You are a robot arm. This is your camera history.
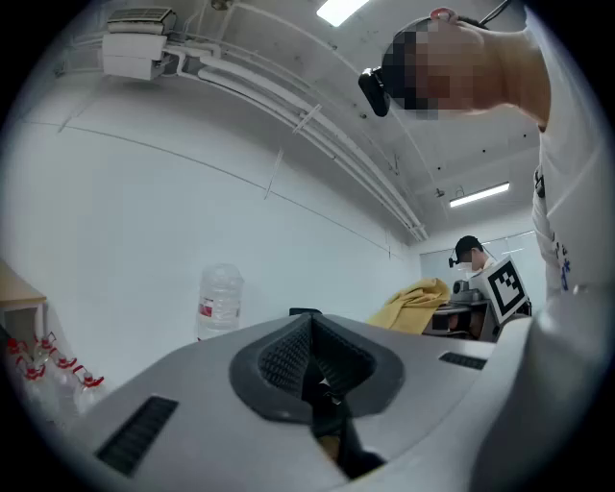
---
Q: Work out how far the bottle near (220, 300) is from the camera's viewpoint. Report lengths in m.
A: 0.67m
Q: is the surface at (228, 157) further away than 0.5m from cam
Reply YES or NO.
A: YES
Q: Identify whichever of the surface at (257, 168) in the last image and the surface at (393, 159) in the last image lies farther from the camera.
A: the surface at (393, 159) in the last image
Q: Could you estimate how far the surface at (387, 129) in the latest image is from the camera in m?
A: 1.76m
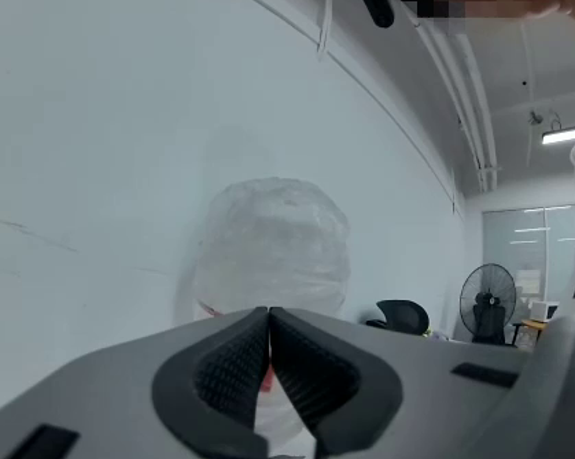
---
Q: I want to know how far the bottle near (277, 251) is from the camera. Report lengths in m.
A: 0.24m
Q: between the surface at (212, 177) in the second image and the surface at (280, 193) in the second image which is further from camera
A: the surface at (212, 177) in the second image
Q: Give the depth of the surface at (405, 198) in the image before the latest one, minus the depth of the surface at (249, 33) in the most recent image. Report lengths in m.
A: 1.94m
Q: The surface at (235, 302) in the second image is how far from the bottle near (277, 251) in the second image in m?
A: 0.08m
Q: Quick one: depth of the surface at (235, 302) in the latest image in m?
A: 0.24m
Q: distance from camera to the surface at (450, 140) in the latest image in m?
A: 2.19m
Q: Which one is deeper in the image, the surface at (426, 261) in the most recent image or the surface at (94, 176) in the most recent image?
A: the surface at (426, 261) in the most recent image
